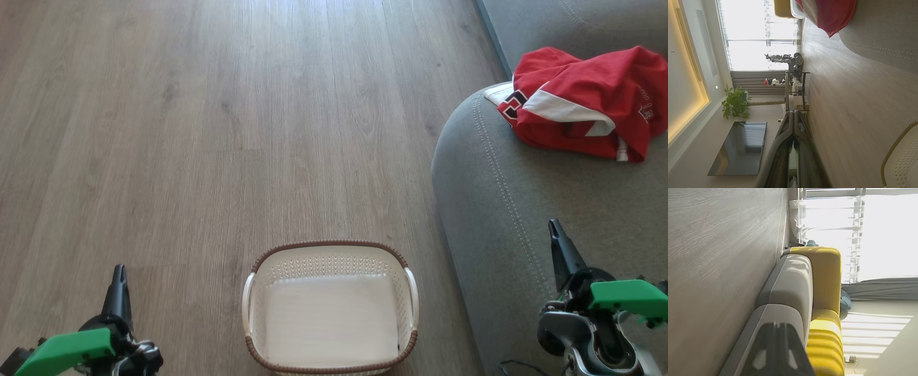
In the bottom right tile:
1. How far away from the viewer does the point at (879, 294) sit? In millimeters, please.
About 4377 mm
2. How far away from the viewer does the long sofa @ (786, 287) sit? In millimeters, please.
About 2156 mm
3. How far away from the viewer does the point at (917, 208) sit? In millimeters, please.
About 4058 mm
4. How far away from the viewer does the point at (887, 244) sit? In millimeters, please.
About 4223 mm
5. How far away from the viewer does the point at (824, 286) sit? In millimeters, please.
About 3254 mm
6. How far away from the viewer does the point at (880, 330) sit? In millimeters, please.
About 3529 mm
